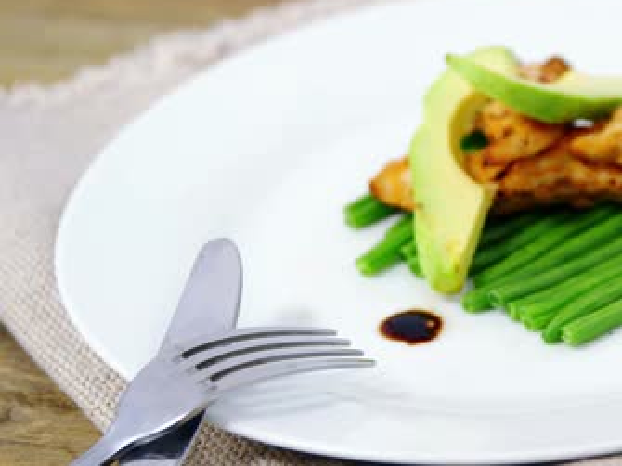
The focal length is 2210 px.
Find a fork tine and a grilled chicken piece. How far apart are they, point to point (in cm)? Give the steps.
Fork tine: pixel (273, 359), depth ≈ 55.2 cm
Grilled chicken piece: pixel (574, 160), depth ≈ 61.7 cm
Gap in the image plane ≈ 9.1 cm
Depth gap = 61.7 - 55.2 = 6.5 cm
Straight-line distance = sqrt(gap in the image plane^2 + depth gap^2) = sqrt(9.1^2 + 6.5^2) = 11.2 cm
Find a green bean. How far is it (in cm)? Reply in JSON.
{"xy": [608, 247], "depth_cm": 60.9}
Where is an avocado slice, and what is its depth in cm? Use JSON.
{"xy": [448, 175], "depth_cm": 60.7}
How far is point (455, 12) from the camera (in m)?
0.735
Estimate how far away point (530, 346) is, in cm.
57.5
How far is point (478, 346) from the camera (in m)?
0.577
